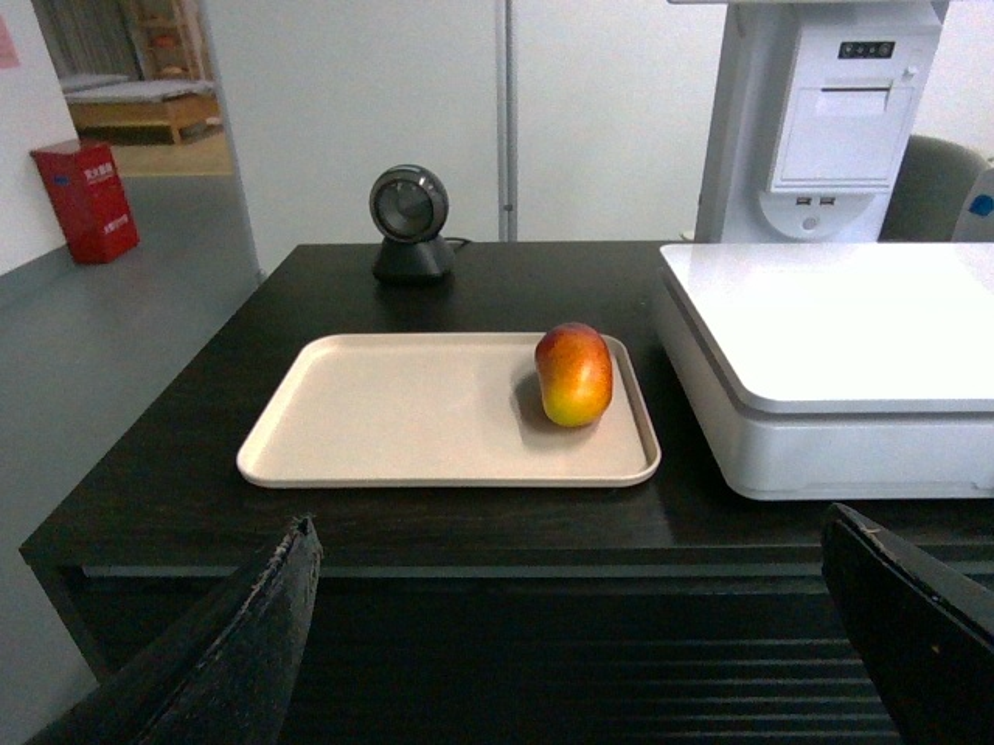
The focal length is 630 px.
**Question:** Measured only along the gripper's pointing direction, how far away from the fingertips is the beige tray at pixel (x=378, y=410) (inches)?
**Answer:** About 13.9 in along the axis.

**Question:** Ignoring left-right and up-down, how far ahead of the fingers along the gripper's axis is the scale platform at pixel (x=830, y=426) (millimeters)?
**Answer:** Roughly 225 mm ahead of the tips.

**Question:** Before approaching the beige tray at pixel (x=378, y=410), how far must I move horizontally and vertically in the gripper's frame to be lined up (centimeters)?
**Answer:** To line the gripper up with the beige tray at pixel (x=378, y=410) in its own frame, it should move 11.3 cm to the left and 20.6 cm down.

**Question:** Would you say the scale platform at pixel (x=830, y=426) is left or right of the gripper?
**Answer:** Easy: right.

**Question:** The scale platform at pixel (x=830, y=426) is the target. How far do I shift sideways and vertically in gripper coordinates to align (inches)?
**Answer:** The gripper should go 7.1 in to the right and 5.3 in down.

